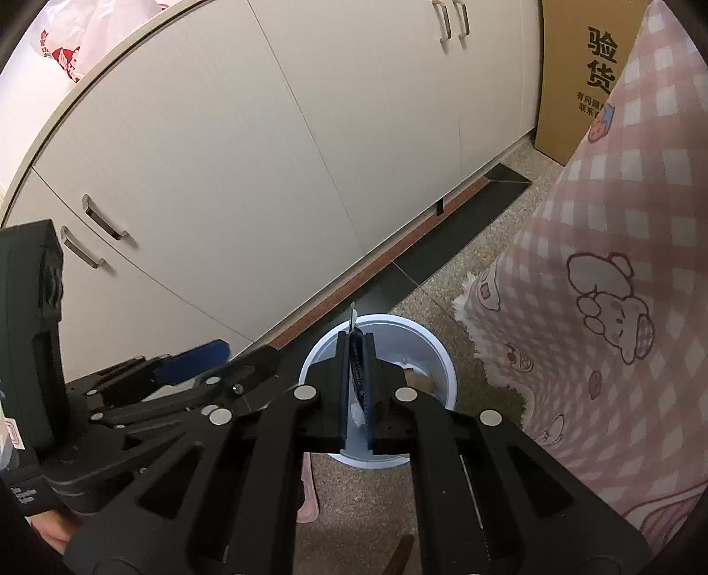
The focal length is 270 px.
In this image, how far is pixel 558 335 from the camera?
0.564 feet

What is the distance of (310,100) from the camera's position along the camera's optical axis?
0.367 m

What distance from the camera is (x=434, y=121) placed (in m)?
0.545

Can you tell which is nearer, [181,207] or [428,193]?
[181,207]

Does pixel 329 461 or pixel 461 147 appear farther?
pixel 461 147

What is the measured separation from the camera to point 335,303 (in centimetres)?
77.0

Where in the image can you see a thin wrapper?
[353,321]

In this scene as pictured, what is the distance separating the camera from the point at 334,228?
23.39 inches

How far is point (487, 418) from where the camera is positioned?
65 mm

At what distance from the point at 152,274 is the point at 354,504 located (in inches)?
26.02

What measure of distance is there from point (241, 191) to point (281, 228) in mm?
120

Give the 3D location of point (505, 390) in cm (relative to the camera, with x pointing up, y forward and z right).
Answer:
(-27.6, 52.5, 35.0)

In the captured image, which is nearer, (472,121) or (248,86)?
(248,86)

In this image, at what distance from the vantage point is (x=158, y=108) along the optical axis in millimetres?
236

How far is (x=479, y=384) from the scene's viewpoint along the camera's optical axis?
554 millimetres

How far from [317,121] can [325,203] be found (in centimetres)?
17.3

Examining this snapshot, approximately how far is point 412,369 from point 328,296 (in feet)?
1.014

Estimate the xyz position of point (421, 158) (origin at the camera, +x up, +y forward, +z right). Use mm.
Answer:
(276, 603, 157)
